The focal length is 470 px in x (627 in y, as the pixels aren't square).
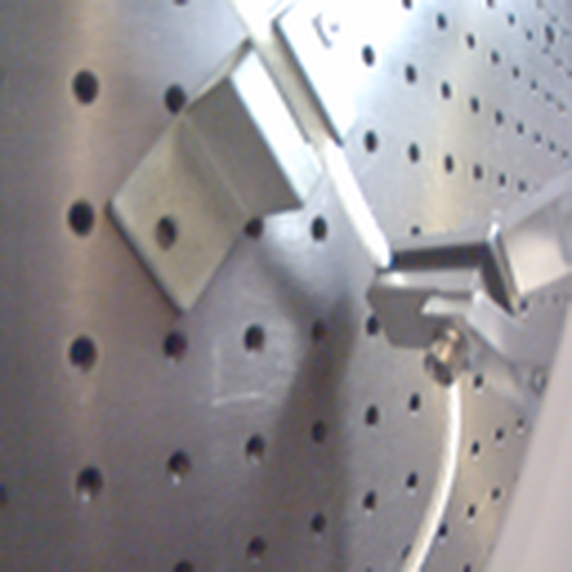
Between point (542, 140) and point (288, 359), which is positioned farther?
point (542, 140)

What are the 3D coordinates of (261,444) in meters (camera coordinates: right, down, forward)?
(-0.009, 0.036, 0.143)

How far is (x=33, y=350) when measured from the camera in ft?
0.33

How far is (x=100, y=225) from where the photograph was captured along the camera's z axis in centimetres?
11.1

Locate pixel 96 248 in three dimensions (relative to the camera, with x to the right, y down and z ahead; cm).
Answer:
(-4.8, -0.8, 11.0)

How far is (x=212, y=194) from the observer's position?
4.96 inches

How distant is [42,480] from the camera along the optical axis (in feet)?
0.33

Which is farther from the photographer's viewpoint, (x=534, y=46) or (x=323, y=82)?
(x=534, y=46)

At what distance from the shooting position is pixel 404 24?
0.18 metres

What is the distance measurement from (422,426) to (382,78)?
107mm

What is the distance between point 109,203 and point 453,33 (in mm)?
169

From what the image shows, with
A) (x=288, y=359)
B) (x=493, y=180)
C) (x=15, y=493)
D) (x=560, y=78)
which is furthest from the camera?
(x=560, y=78)

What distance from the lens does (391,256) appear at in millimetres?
139

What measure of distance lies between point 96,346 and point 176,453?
0.113 ft

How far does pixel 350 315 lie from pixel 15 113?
11.5 cm

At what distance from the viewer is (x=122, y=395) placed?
115 millimetres

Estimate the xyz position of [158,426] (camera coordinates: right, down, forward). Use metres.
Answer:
(-0.035, 0.028, 0.121)

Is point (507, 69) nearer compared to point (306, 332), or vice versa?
point (306, 332)

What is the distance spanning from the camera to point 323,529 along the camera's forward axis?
0.515 feet

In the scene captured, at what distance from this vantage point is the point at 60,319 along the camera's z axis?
105mm

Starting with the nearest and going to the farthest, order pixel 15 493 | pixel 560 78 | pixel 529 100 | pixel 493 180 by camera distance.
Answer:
1. pixel 15 493
2. pixel 493 180
3. pixel 529 100
4. pixel 560 78

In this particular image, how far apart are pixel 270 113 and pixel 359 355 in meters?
0.08
